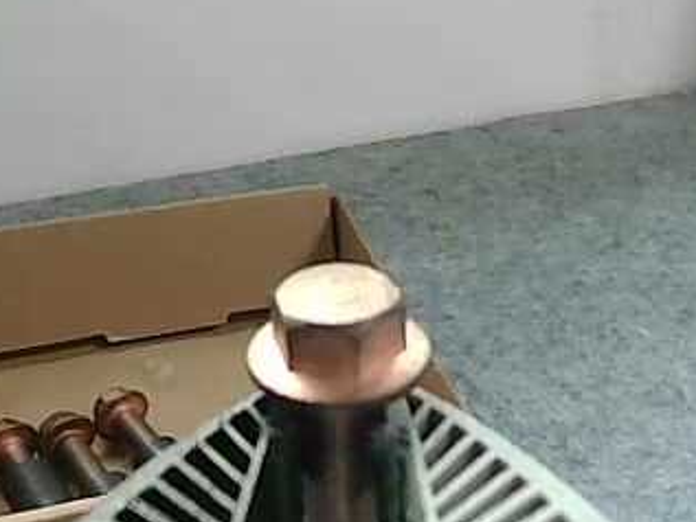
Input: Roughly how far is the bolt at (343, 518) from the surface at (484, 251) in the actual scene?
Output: ~14.6 in
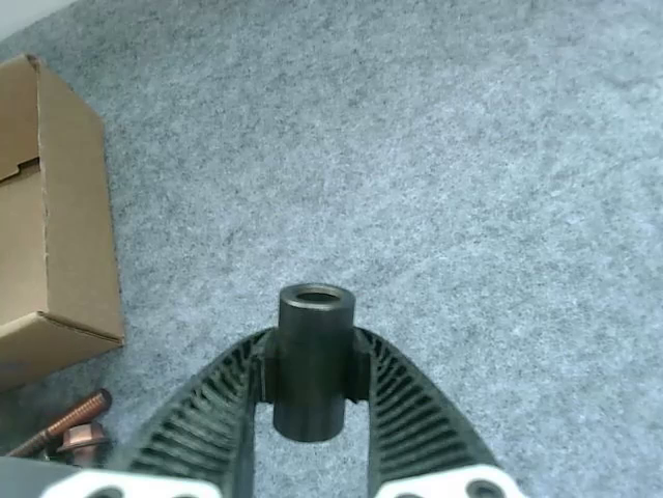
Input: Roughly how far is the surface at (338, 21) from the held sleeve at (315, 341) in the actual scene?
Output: ~9.4 in
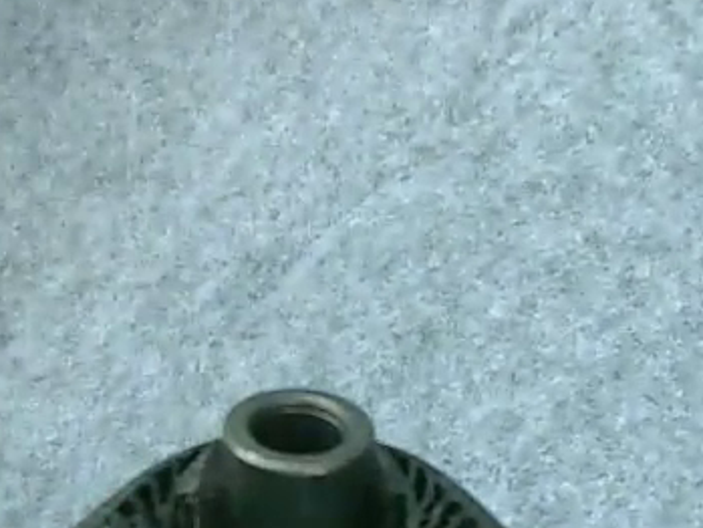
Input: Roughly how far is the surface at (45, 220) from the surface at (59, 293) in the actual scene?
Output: ~0.9 in
